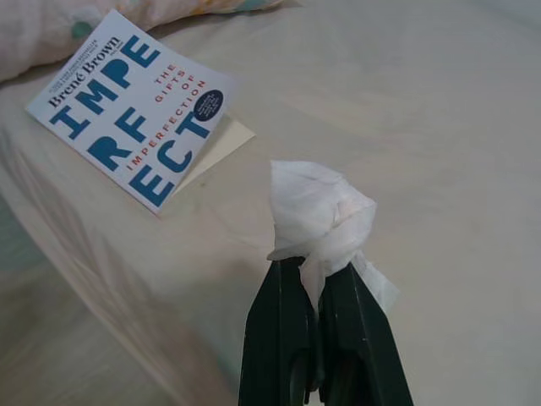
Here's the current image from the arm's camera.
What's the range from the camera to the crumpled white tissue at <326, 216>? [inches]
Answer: 3.2 in
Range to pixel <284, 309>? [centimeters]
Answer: 7.1 cm
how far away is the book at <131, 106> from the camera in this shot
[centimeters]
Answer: 32.8 cm
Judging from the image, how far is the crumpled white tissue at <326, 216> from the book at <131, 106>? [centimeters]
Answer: 30.5 cm
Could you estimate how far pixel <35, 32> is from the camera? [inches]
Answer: 13.4 in
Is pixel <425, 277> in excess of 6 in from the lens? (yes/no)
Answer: yes
